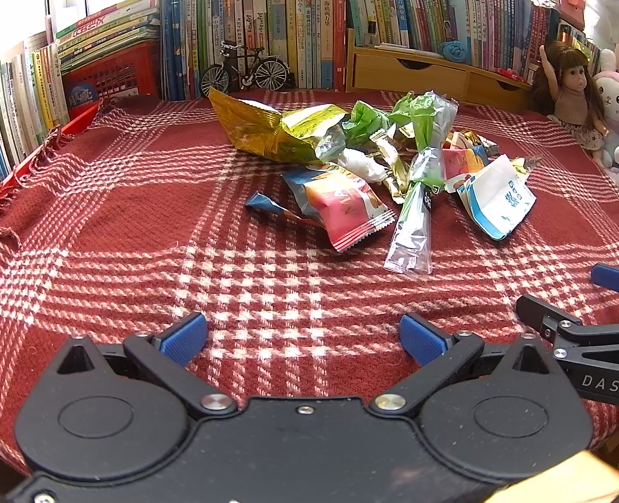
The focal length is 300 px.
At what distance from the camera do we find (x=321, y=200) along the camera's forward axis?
0.598 ft

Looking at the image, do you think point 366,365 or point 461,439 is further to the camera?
point 366,365

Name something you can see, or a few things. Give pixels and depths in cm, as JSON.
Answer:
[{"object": "plaid cloth", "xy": [108, 216], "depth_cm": 21.5}]

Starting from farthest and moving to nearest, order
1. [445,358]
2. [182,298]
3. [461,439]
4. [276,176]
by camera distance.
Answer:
[276,176]
[182,298]
[445,358]
[461,439]

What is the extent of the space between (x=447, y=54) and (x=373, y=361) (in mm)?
598

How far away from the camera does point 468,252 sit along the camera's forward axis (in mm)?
195

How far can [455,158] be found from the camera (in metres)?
0.233

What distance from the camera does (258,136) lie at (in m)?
0.235

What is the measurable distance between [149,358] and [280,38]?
59.2 centimetres

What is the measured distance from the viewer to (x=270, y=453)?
0.148 ft

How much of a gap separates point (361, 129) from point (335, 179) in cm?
10.5

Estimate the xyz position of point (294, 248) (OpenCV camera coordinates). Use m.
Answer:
(-0.010, -0.002, 0.193)

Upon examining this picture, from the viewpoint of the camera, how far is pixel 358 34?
46.1cm

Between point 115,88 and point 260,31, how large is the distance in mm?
308

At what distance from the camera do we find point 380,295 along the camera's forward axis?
0.551ft

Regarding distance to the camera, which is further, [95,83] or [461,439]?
[95,83]

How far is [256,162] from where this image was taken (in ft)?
0.890

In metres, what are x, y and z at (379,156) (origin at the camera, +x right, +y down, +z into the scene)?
(0.062, -0.083, 0.247)
